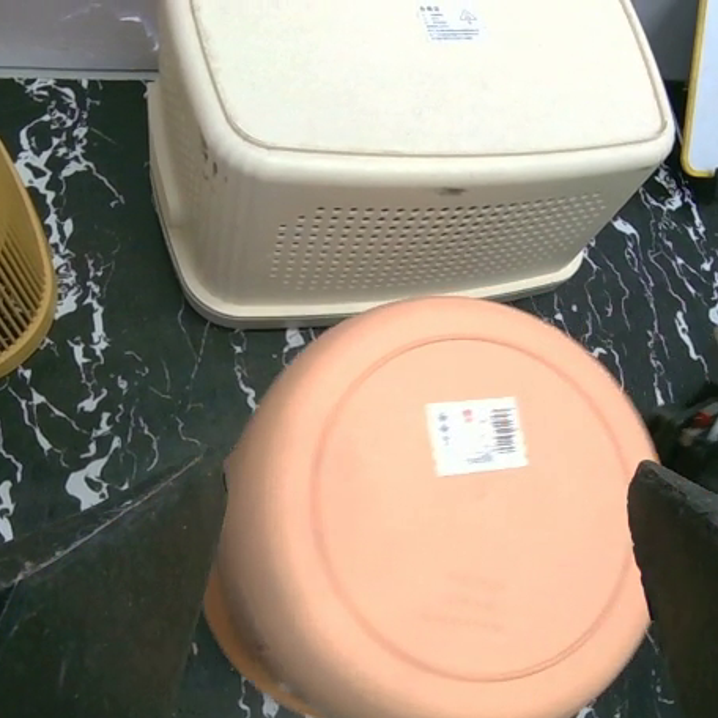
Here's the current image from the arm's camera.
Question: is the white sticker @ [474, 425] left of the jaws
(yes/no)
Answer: no

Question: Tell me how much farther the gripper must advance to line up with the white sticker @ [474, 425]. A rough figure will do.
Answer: 10 centimeters

